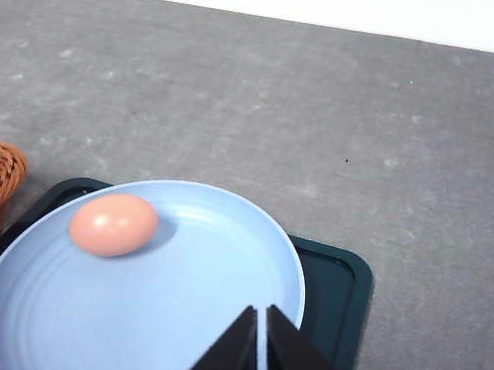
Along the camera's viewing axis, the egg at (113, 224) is 296 mm out.
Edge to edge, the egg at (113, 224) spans 56 mm.
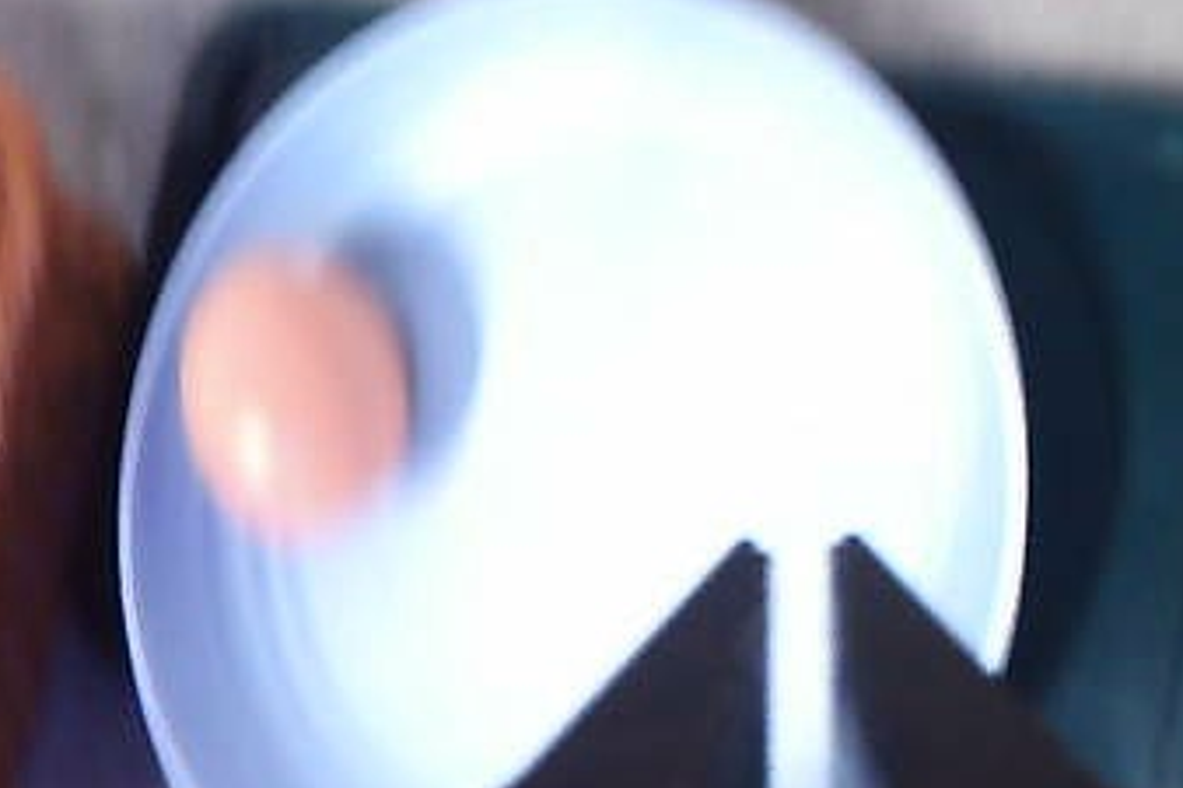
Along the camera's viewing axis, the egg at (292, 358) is 302 mm out.
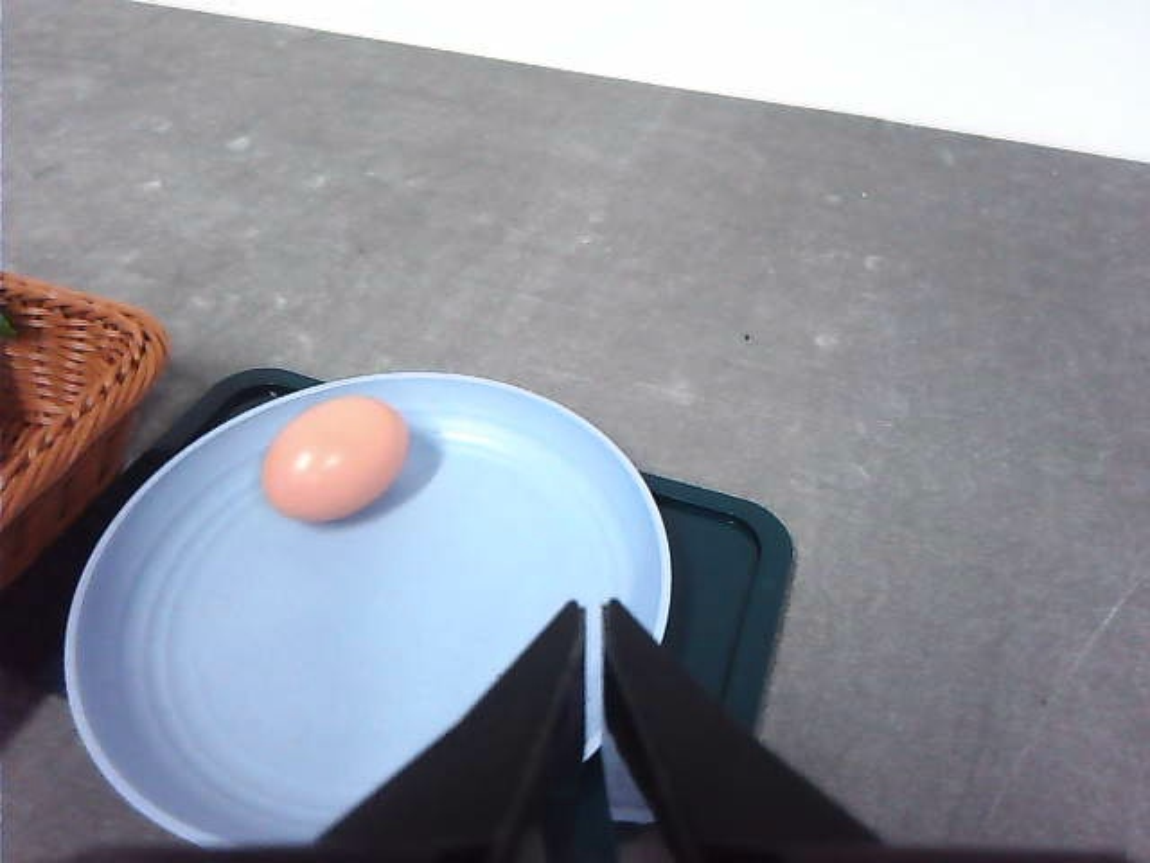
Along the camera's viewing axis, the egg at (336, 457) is 298 mm out.
